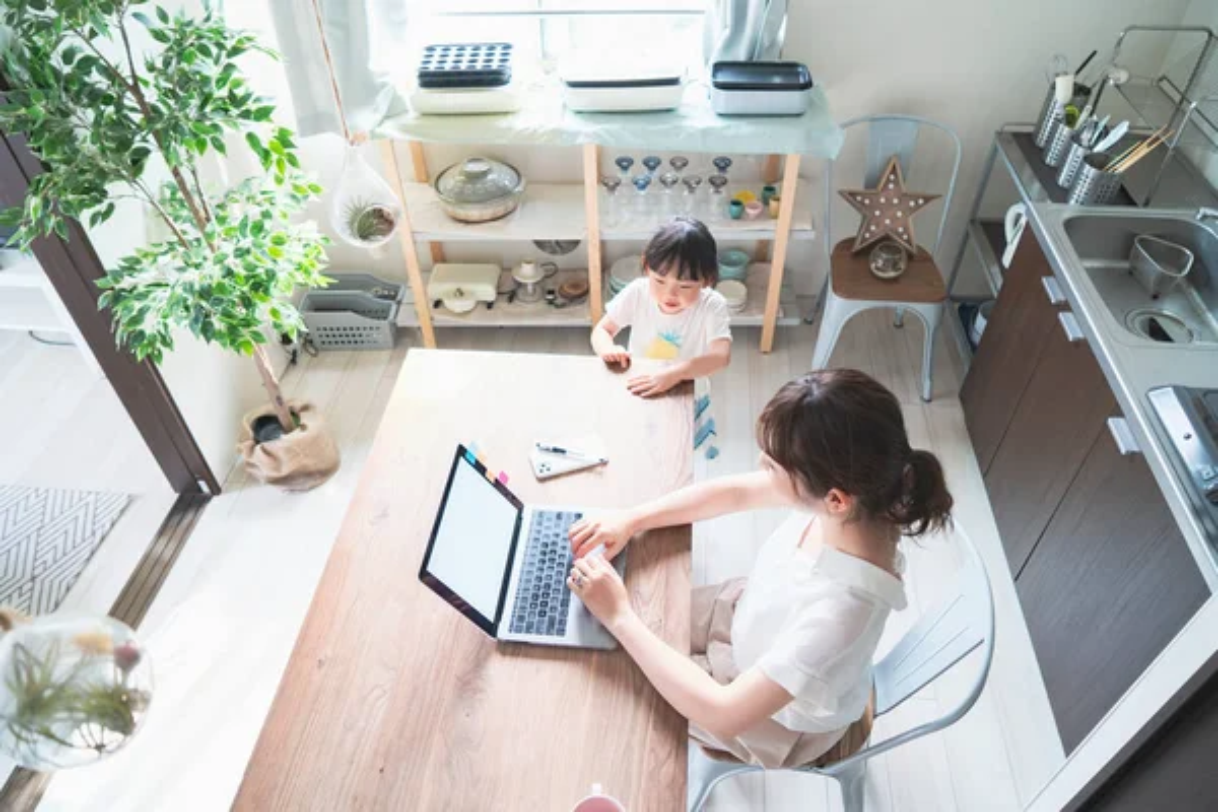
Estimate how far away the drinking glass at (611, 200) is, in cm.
277.0
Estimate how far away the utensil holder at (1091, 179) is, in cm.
215.2
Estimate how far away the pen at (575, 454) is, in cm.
157.5
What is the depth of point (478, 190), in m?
2.676
